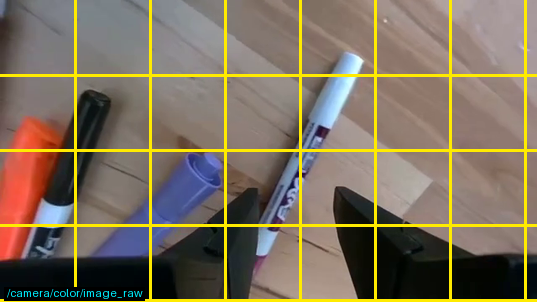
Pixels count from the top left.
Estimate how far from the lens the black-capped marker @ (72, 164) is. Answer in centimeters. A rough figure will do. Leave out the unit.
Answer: 10
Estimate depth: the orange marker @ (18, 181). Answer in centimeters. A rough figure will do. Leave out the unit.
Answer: 10
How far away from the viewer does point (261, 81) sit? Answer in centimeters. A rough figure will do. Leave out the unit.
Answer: 11
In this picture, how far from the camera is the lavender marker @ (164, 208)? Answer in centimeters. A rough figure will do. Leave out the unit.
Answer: 10
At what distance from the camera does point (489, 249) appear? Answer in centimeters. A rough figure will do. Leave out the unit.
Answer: 13
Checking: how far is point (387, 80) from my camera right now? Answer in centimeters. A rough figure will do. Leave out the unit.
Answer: 11
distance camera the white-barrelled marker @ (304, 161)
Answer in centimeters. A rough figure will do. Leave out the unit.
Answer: 11
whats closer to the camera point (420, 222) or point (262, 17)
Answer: point (262, 17)
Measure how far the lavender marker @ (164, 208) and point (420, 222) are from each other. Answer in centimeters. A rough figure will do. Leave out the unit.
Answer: 11
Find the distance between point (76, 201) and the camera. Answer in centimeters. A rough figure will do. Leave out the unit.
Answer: 11
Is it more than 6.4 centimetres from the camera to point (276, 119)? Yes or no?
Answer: yes
